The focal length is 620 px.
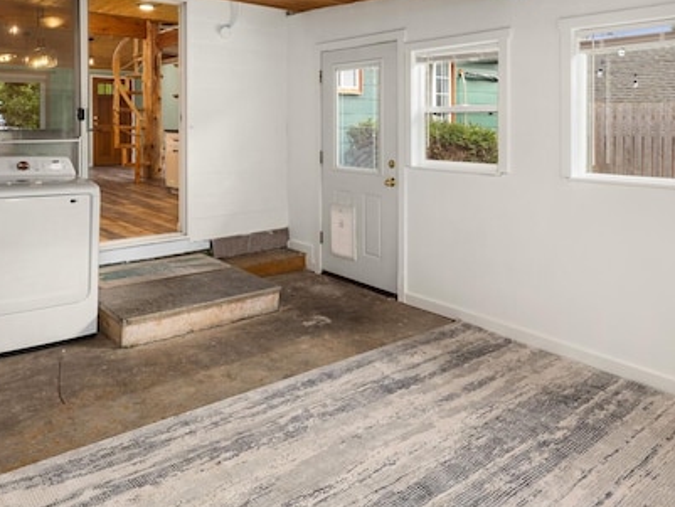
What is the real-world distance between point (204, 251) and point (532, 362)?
280 centimetres

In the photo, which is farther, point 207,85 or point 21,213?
point 207,85

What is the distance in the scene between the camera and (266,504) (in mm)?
2282

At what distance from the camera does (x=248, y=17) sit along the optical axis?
16.8 feet

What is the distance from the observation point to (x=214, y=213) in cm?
517

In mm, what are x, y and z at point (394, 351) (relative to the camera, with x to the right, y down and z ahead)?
(338, 582, 3777)

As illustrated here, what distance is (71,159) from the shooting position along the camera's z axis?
4.18 meters

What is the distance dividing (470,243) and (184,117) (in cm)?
245

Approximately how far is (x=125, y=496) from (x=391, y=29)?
364 centimetres

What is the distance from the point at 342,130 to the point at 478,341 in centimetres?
215

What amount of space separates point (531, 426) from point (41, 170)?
321cm

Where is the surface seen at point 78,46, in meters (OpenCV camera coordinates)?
(-1.80, -1.44, 4.09)

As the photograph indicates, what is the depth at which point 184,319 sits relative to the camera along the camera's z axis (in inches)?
155

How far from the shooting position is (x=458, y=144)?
4431 millimetres

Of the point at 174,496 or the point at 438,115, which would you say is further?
the point at 438,115

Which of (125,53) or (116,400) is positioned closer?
(116,400)

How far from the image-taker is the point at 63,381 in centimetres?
323

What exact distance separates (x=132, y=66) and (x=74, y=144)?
8237 mm

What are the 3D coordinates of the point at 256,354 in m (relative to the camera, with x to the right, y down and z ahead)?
(-0.48, 0.59, 3.68)

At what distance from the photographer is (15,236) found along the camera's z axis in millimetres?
3351

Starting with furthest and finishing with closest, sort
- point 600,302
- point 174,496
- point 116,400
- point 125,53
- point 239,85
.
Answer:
point 125,53 > point 239,85 > point 600,302 > point 116,400 > point 174,496

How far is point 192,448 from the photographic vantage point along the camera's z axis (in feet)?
8.63

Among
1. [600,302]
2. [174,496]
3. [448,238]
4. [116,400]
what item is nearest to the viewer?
[174,496]
